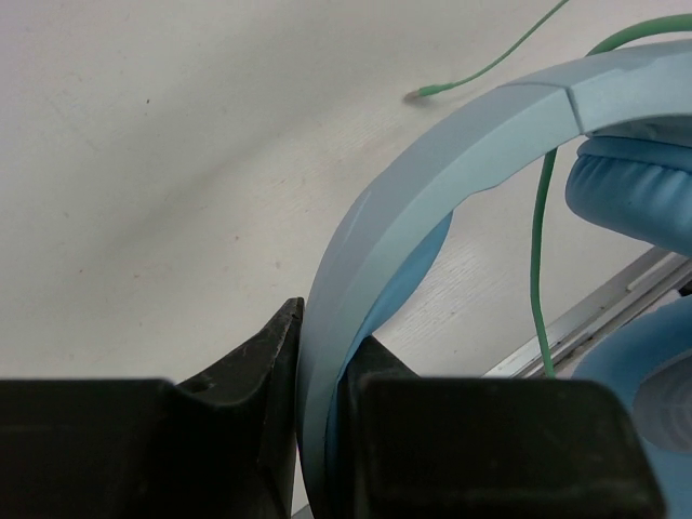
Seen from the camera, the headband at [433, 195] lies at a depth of 8.1 cm.
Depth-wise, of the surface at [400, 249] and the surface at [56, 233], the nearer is the surface at [400, 249].
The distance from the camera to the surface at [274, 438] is 8.0 cm.
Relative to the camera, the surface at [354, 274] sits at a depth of 8.6 cm.
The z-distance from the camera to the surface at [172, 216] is 38.4 cm.
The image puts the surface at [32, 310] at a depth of 36.7 cm.
